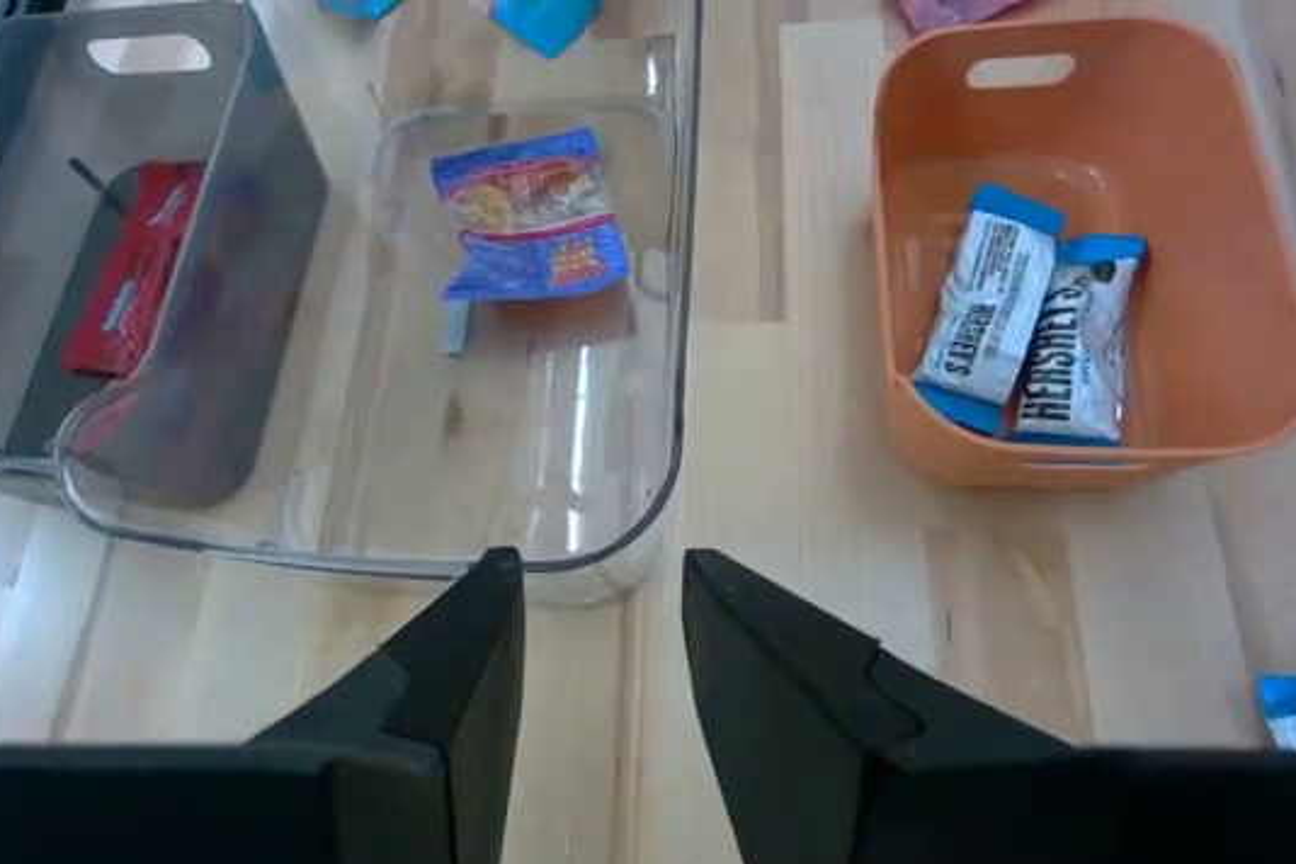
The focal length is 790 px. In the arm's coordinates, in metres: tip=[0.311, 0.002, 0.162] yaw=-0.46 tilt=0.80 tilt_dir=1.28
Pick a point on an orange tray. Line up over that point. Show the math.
Orange tray: at (1086, 112)
Spot straight below the gripper: (653, 712)
Gap right in the image ≈ 0.169 m
Gap up in the image ≈ 0.198 m
Image right, in the arm's axes = (cos(yaw), sin(yaw)) = (cos(-0.46), sin(-0.46)) = (0.896, -0.444)
Image up, in the arm's axes = (-sin(yaw), cos(yaw)) = (0.444, 0.896)
Move = gap right × image right + gap up × image up = 0.169 × (0.896, -0.444) + 0.198 × (0.444, 0.896) = (0.239, 0.102) m
Goal = tip + move = (0.311, 0.002) + (0.239, 0.102) = (0.550, 0.104) m
Length of the move = √(0.239² + 0.102²) = 0.260 m
Lined up before the move (within 0.02 m)? 0.260 ≥ 0.02, so no
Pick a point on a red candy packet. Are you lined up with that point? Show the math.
Red candy packet: at (115, 331)
Spot straight below the gripper: (653, 712)
Gap right in the image ≈ -0.226 m
Gap up in the image ≈ 0.163 m
Image right, in the arm's axes = (cos(yaw), sin(yaw)) = (cos(-0.46), sin(-0.46)) = (0.896, -0.444)
Image up, in the arm's axes = (-sin(yaw), cos(yaw)) = (0.444, 0.896)
Move = gap right × image right + gap up × image up = -0.226 × (0.896, -0.444) + 0.163 × (0.444, 0.896) = (-0.130, 0.246) m
Goal = tip + move = (0.311, 0.002) + (-0.130, 0.246) = (0.181, 0.248) m
Length of the move = √((-0.130)² + 0.246²) = 0.278 m
Lined up (within 0.02 m)? 0.278 ≥ 0.02, so no
